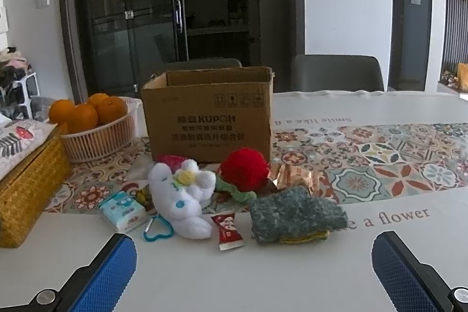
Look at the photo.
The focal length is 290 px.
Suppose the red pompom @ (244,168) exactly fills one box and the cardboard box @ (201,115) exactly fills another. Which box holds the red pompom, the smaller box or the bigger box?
The smaller box
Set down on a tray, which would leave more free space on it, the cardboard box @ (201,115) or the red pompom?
The red pompom
